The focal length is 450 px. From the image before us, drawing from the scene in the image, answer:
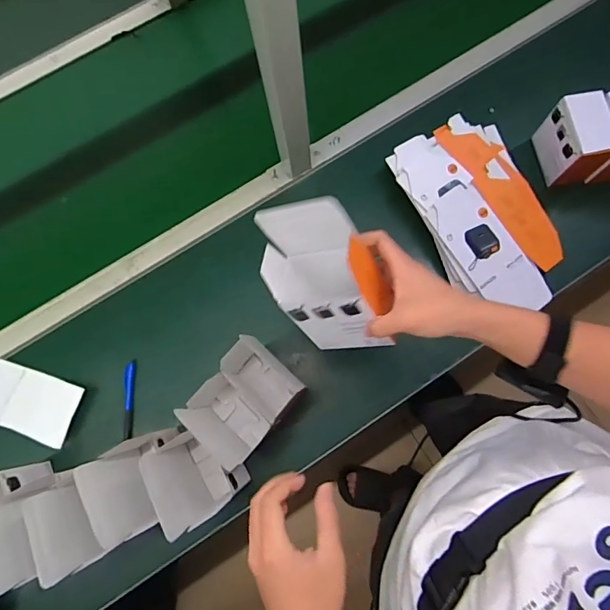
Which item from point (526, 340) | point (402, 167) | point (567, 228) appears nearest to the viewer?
point (526, 340)

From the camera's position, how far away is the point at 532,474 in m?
0.404

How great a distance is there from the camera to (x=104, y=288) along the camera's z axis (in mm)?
745

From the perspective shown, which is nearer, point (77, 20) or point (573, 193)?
point (573, 193)

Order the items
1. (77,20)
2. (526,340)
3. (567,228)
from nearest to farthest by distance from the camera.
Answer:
(526,340), (567,228), (77,20)

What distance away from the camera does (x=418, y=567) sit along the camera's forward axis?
0.413 m

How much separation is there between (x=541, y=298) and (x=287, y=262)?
0.432 metres

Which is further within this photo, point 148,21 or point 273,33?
point 148,21

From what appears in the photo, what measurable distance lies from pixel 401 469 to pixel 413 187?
0.893m

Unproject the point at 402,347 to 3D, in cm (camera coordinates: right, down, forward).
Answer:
(15.9, 6.4, 72.5)

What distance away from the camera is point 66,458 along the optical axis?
0.687 metres

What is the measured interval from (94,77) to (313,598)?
925mm

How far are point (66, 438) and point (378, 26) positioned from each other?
93.8 cm

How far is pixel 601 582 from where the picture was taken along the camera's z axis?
274 millimetres

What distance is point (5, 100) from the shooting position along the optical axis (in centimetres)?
84.0

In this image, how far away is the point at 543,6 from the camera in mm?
851

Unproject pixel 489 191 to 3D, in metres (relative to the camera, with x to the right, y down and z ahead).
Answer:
(0.291, -0.182, 0.691)

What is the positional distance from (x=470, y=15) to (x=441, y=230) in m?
0.530

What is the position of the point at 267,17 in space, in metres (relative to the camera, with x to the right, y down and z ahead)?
(-0.035, -0.286, 0.433)

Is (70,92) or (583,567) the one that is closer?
(583,567)

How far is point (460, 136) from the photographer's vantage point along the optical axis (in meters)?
0.693

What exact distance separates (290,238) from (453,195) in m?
0.336

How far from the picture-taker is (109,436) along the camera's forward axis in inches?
27.59
